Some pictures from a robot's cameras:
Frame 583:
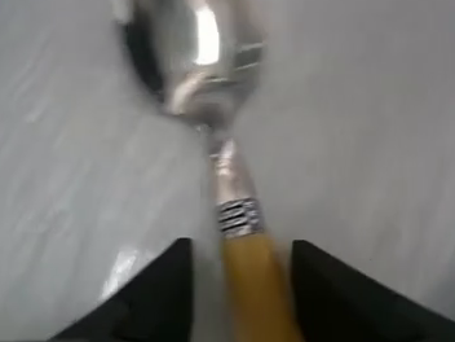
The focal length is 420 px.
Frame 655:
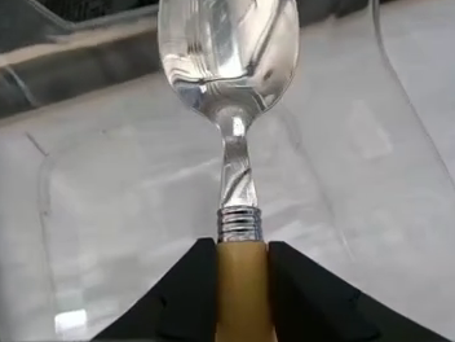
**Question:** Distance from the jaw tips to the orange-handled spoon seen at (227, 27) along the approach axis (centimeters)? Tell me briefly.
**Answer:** About 2.5 cm along the axis.

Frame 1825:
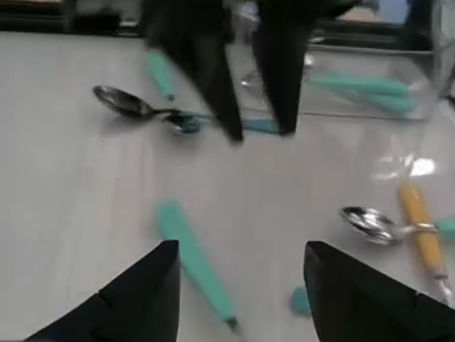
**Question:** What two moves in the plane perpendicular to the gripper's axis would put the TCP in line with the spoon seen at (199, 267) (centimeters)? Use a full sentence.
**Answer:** Move the gripper 1.4 cm to the left and 10.1 cm down.

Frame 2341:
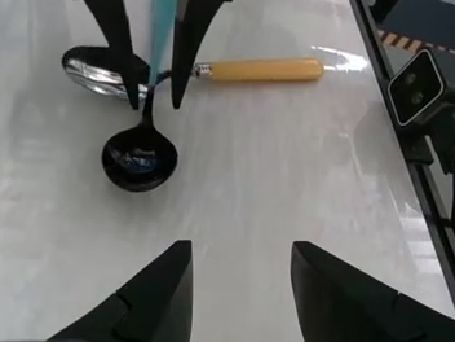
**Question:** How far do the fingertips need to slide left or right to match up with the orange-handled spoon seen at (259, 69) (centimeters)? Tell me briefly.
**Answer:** 2.8 cm to the right, roughly.

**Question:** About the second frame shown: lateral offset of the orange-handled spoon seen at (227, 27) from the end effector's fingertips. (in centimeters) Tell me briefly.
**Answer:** About 0.4 cm to the left, I think.

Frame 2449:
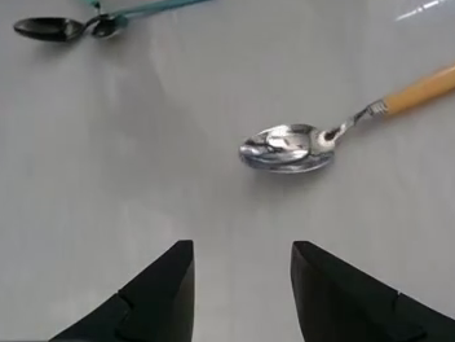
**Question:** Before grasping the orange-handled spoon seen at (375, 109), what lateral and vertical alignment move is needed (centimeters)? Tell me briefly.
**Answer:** Adjust 9.7 cm to the right and 1.2 cm up.

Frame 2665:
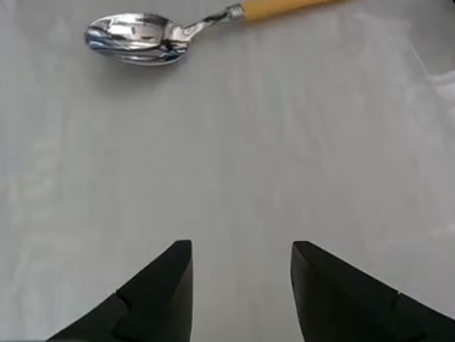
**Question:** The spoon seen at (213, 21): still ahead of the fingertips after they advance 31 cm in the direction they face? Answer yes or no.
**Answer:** No.

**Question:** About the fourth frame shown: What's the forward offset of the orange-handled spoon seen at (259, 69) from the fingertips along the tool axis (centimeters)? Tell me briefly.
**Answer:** 21.4 cm or so.

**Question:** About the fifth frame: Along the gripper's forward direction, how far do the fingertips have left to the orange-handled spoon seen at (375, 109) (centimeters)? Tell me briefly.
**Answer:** I'd say 16.7 cm.

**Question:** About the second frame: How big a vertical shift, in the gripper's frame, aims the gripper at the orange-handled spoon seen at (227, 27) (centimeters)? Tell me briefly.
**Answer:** About 5.7 cm up.

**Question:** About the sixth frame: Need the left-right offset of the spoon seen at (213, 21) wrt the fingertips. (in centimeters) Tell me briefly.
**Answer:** For the spoon seen at (213, 21): 0.5 cm to the left.

